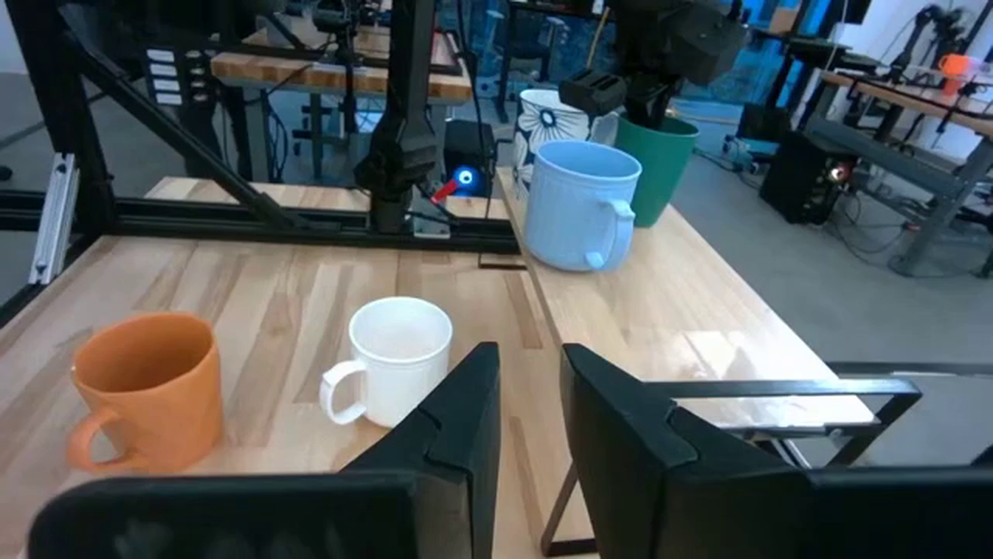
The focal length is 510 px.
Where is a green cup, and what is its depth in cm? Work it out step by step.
Pixel: (660, 148)
Opposite edges: (653, 224), (656, 131)
Size in pixels = sqrt((656 - 653)**2 + (224 - 131)**2) = 93 px
Actual size ~ 9.8 cm
Depth = focal length * actual size / size in pixels = 510 * 9.8 / 93 = 53.7 cm
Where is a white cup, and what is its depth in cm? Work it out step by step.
Pixel: (397, 326)
Opposite edges: (364, 414), (421, 300)
Size in pixels = sqrt((421 - 364)**2 + (414 - 300)**2) = 127 px
Actual size ~ 11.0 cm
Depth = focal length * actual size / size in pixels = 510 * 11.0 / 127 = 44.2 cm
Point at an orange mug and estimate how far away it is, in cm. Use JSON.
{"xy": [146, 365], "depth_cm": 38.6}
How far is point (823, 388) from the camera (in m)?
0.314
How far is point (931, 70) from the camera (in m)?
3.099
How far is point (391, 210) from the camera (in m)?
0.682
